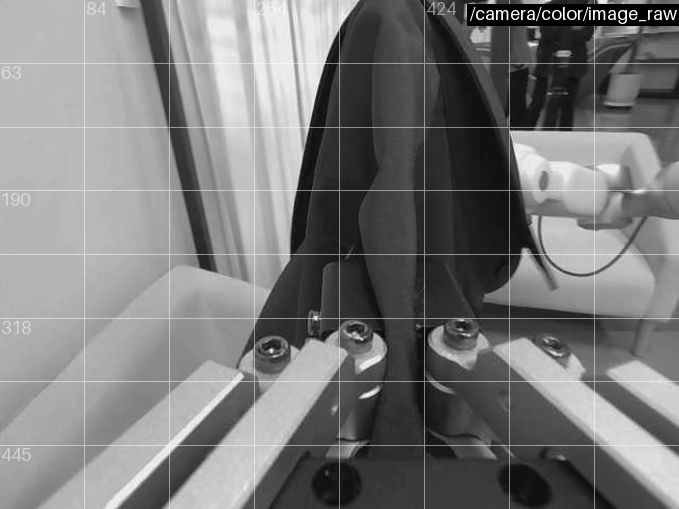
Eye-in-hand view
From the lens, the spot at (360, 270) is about 162 mm away.
